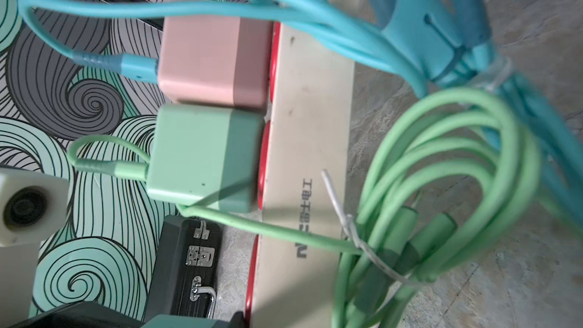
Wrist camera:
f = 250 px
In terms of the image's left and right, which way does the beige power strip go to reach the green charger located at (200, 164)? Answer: left
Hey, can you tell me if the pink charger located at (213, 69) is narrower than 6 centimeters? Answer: Yes.
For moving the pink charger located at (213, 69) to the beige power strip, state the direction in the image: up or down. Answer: down
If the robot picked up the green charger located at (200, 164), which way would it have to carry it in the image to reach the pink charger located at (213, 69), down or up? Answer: up
